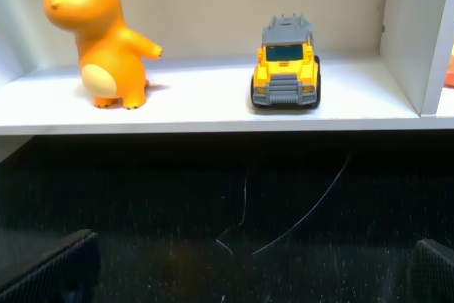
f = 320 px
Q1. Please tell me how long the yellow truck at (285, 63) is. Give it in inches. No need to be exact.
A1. 3 in

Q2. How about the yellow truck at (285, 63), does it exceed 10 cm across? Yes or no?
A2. No

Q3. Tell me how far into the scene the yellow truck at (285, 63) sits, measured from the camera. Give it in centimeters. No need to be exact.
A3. 29 cm

